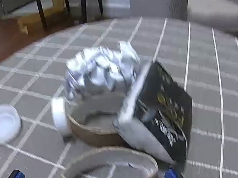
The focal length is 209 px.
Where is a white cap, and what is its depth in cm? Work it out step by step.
Position in the image: (60, 113)
Edges: (56, 97), (63, 137)
Size in the image = sqrt((63 - 56)^2 + (137 - 97)^2) = 41 px
True size ≈ 3.1 cm
Distance = focal length * true size / size in the image = 209 * 3.1 / 41 = 15.8 cm
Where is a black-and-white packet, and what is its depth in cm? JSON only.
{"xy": [157, 115], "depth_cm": 13.1}
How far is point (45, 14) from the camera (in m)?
1.523
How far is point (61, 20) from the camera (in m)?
1.621
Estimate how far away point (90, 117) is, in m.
0.184
